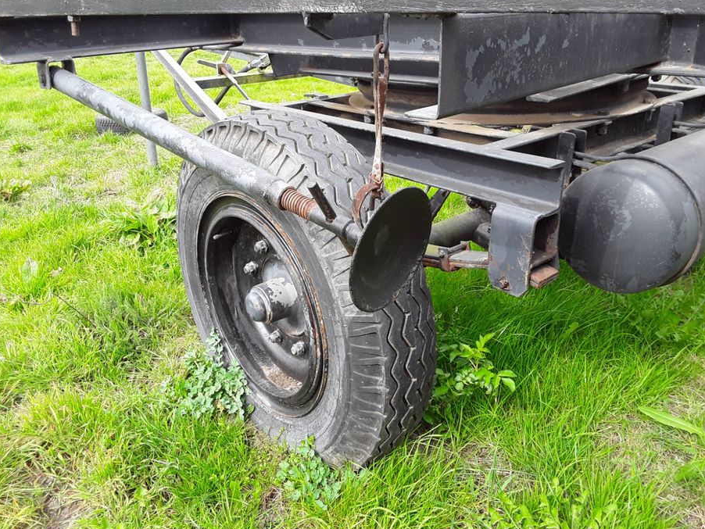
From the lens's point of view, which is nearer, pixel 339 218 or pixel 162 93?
pixel 339 218

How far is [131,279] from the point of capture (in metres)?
3.25

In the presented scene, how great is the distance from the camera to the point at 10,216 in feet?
13.8

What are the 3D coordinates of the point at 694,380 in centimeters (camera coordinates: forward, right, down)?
(249, 136, 46)

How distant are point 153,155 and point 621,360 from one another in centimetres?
387

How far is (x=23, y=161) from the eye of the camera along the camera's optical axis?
549 cm

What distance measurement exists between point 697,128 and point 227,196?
1647mm

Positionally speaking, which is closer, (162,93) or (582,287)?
(582,287)

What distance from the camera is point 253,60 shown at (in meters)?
3.91

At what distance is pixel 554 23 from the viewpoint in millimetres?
1648

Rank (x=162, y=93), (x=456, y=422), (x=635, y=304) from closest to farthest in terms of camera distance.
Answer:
(x=456, y=422), (x=635, y=304), (x=162, y=93)

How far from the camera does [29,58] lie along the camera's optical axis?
2375 millimetres

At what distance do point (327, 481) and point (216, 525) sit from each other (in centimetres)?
36

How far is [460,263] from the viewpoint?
1.87 meters

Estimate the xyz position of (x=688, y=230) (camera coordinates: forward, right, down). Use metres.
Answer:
(1.67, 0.90, -0.09)

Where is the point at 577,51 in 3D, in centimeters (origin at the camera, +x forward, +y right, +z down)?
(173, 63, -59)

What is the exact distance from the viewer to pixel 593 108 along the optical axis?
2.32 metres

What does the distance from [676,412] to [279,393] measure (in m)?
1.48

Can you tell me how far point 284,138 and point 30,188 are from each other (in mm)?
3650

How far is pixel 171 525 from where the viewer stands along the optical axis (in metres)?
1.96

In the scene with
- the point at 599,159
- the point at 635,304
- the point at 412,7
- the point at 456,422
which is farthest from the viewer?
the point at 635,304

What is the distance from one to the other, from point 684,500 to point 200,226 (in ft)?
6.09

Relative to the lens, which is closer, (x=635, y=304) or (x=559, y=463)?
(x=559, y=463)
